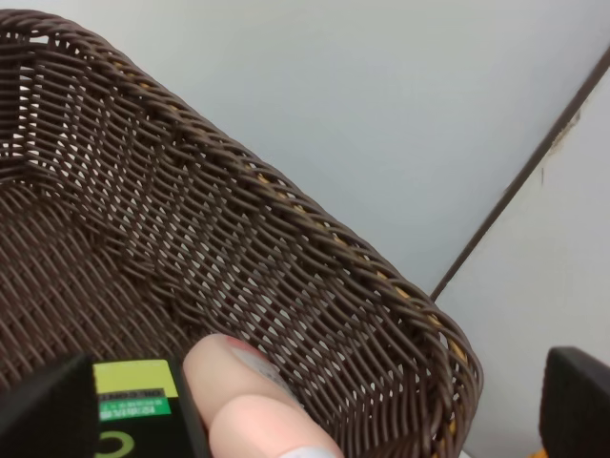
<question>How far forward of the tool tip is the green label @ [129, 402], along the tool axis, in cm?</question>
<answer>7.3 cm.</answer>
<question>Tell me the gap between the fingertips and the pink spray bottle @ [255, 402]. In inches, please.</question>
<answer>That's about 3.3 in.</answer>
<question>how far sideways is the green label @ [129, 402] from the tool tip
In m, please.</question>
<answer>I'd say 0.068 m left.</answer>
